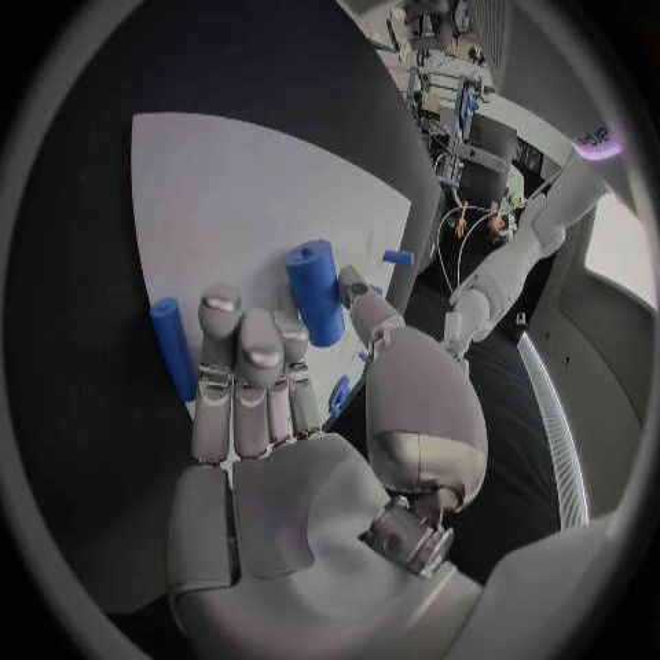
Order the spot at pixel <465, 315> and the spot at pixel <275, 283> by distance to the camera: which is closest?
the spot at pixel <275, 283>
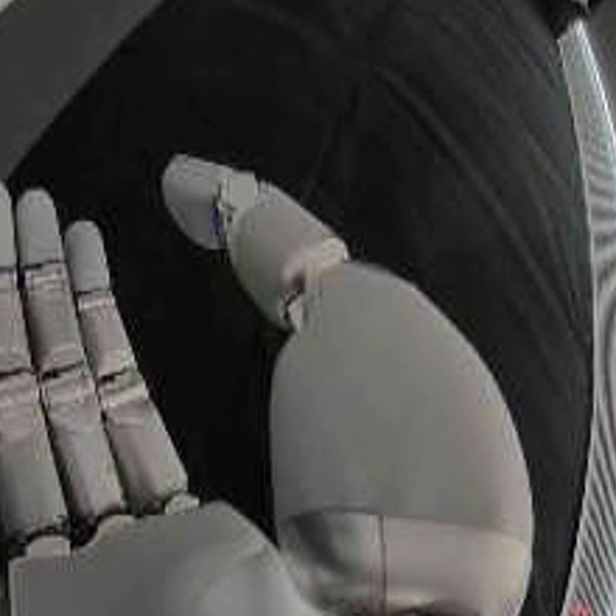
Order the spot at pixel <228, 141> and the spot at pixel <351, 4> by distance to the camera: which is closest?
the spot at pixel <228, 141>
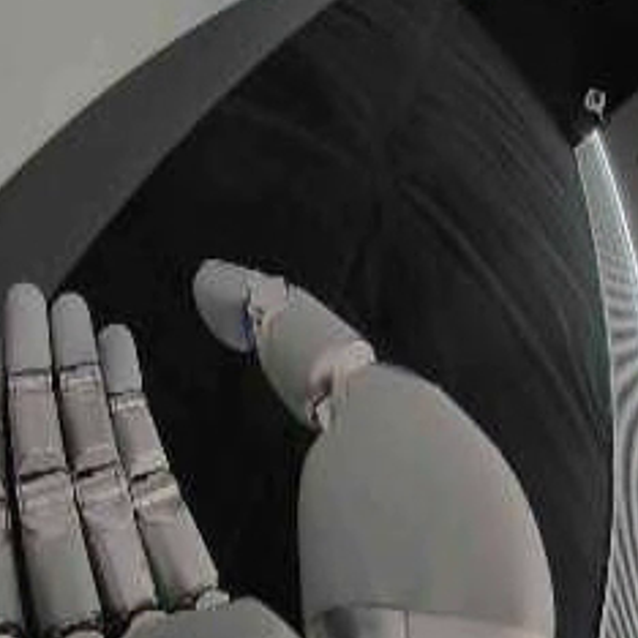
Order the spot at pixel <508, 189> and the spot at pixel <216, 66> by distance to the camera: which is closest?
the spot at pixel <216, 66>
